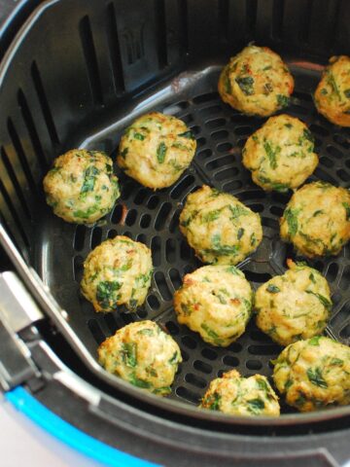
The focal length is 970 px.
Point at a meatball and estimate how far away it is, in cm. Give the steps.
Location: (294, 305)
Edges: (267, 334), (319, 272)
Span in the image = √((319 − 267)² + (334 − 272)²) = 81 px
Physical span ≈ 3.9 cm
Distance = focal length × physical span ÷ span in the image = 970 × 3.9 ÷ 81 = 46.7 cm
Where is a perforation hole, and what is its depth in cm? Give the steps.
Location: (162, 286)
Edges: (157, 271), (167, 301)
Span in the image = √((167 − 157)² + (301 − 271)²) = 32 px
Physical span ≈ 1.6 cm
Distance = focal length × physical span ÷ span in the image = 970 × 1.6 ÷ 32 = 48.5 cm
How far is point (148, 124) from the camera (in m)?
0.517
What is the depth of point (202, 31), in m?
0.542
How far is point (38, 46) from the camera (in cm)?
48.3
